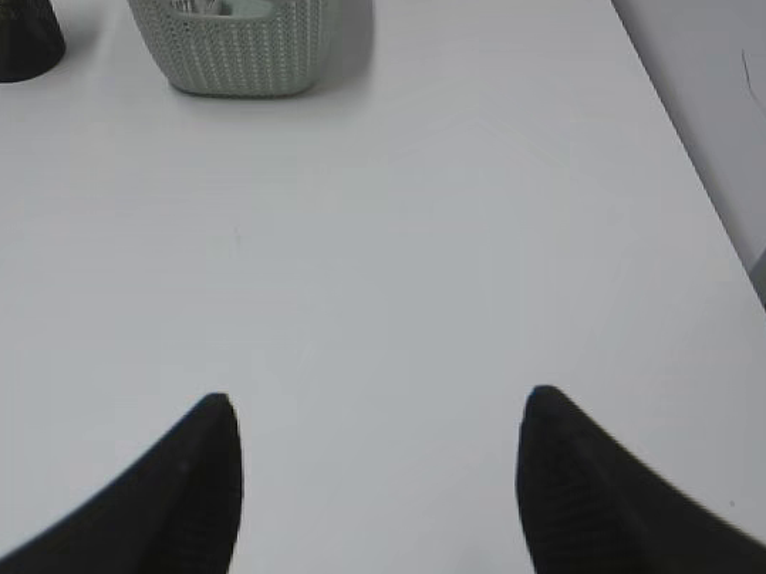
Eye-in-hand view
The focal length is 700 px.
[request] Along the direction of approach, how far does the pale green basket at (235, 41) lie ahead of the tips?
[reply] 42.4 centimetres or so.
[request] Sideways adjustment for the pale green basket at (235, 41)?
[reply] That's 9.6 centimetres left.
